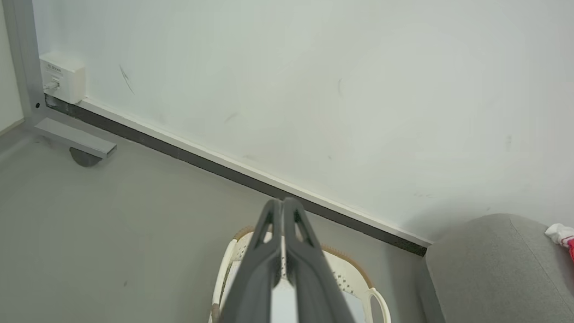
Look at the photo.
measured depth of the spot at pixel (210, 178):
75.4 cm
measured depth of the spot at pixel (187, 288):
49.3 cm
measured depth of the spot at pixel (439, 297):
60.5 cm
